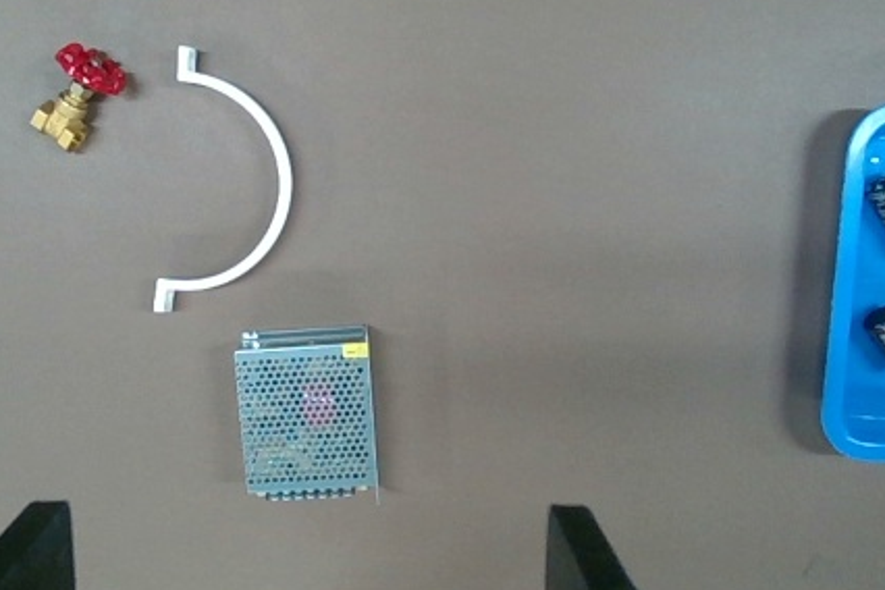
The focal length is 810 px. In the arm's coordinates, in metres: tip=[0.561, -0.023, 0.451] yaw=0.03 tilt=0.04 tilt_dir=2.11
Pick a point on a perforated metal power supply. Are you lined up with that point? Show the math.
Perforated metal power supply: at (304, 379)
Where the gripper would land: (359, 291)
Offset right in the picture ≈ -0.041 m
Offset up in the picture ≈ -0.059 m
Picture right, in the arm's axes = (cos(yaw), sin(yaw)) = (cos(0.03), sin(0.03)) = (1.000, 0.030)
Picture up, in the arm's axes = (-sin(yaw), cos(yaw)) = (-0.030, 1.000)
Move = offset right × picture right + offset up × picture up = -0.041 × (1.000, 0.030) + (-0.059) × (-0.030, 1.000) = (-0.039, -0.060) m
Goal = tip + move = (0.561, -0.023) + (-0.039, -0.060) = (0.522, -0.083) m
Distance to move = √((-0.039)² + (-0.060)²) = 0.072 m
Lined up (within 0.02 m)? 0.072 ≥ 0.02, so no
